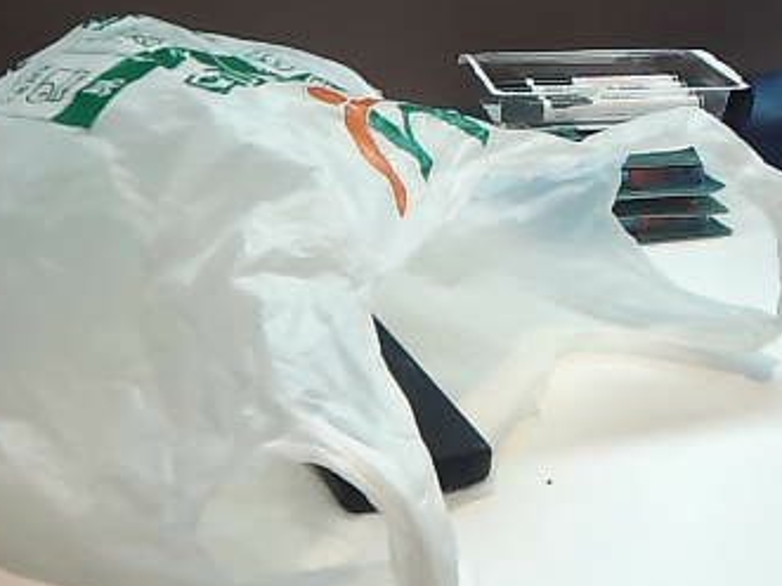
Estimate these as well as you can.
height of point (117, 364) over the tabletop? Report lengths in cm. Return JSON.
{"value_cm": 8.2}
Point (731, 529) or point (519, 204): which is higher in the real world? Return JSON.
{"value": "point (519, 204)"}
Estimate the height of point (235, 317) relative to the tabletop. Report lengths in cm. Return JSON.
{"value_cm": 12.3}
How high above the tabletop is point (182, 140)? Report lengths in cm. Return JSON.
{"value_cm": 15.5}
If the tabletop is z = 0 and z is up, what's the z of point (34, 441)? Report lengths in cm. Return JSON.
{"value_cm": 5.4}
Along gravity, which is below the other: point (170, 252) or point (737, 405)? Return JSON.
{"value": "point (737, 405)"}
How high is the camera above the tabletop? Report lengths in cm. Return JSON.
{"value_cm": 29.0}
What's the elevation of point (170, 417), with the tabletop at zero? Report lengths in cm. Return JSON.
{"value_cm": 7.8}
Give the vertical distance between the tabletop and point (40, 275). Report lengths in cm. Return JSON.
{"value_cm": 10.8}
